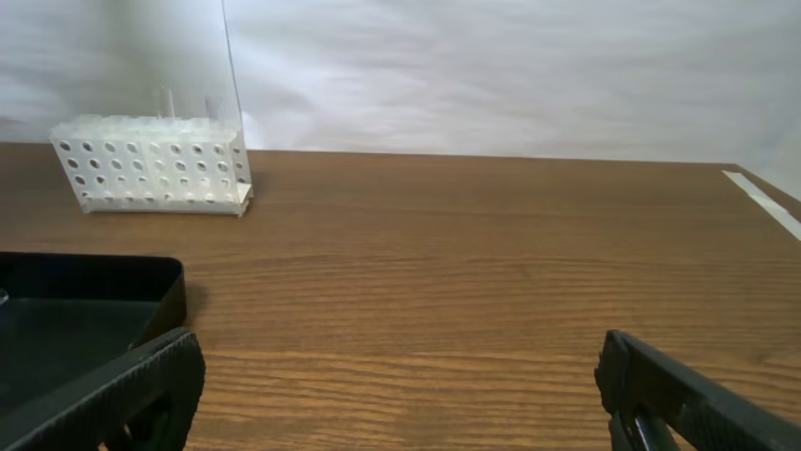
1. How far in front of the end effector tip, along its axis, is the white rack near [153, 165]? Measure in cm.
30.9
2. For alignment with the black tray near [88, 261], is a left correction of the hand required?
Yes
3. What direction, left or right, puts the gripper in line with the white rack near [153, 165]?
left
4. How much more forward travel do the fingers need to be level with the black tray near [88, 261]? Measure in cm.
16.6
